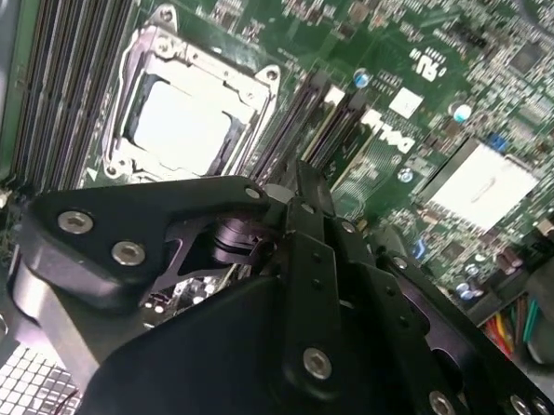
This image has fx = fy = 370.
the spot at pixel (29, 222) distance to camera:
6.9 centimetres
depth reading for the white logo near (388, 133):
19.7 centimetres
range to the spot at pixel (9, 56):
18.3 centimetres
